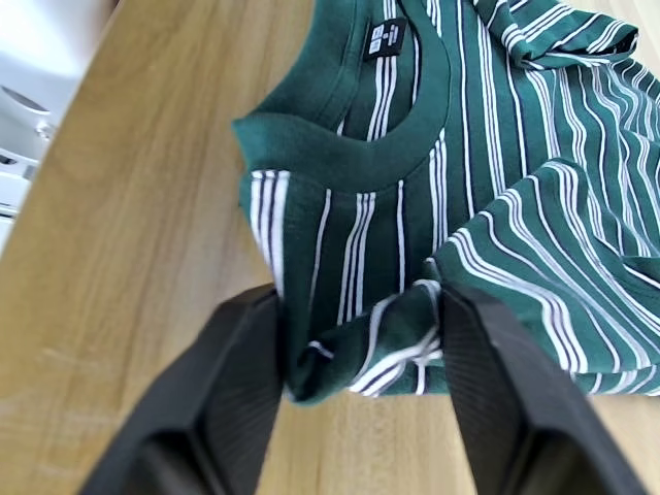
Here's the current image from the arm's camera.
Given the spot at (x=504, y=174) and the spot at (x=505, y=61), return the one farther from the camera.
the spot at (x=505, y=61)
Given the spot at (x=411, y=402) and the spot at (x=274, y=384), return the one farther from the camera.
the spot at (x=411, y=402)
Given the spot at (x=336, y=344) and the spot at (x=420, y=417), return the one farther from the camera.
the spot at (x=420, y=417)
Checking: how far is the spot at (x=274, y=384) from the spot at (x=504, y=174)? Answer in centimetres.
about 15.3 centimetres
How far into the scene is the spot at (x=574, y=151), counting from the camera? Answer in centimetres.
about 19.0 centimetres
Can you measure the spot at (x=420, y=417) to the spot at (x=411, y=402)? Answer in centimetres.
about 0.7 centimetres
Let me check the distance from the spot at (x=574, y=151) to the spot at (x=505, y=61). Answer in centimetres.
about 7.0 centimetres
